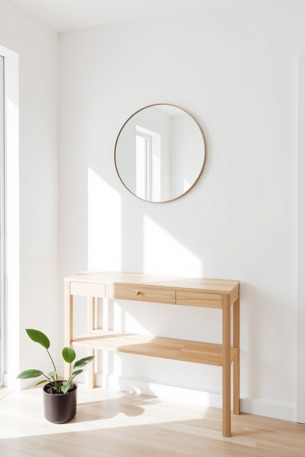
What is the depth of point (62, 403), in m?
2.201
